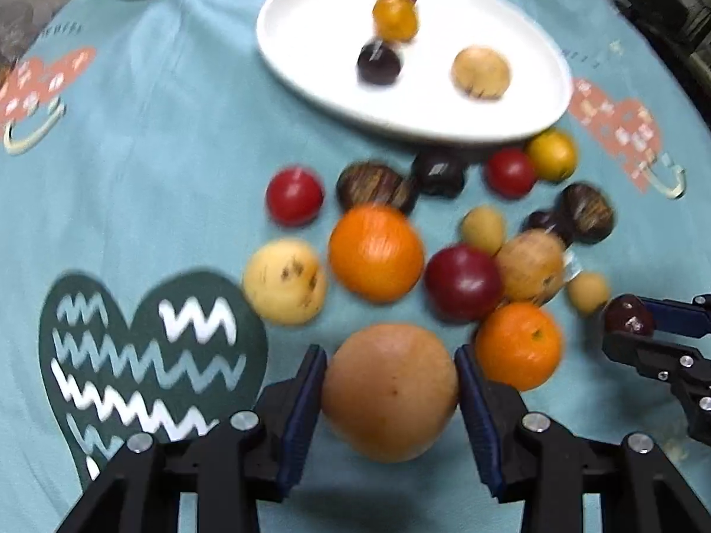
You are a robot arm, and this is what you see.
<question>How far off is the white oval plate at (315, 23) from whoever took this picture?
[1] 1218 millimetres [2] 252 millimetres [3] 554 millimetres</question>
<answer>[2]</answer>
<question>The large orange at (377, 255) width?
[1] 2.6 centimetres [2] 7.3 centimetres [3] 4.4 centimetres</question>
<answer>[3]</answer>
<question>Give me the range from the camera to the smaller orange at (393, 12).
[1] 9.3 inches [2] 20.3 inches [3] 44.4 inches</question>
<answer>[1]</answer>
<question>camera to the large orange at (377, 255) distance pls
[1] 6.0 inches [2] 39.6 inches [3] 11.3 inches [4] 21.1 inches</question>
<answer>[1]</answer>
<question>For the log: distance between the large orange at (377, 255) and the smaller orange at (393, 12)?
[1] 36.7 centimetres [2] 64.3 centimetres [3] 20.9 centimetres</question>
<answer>[3]</answer>
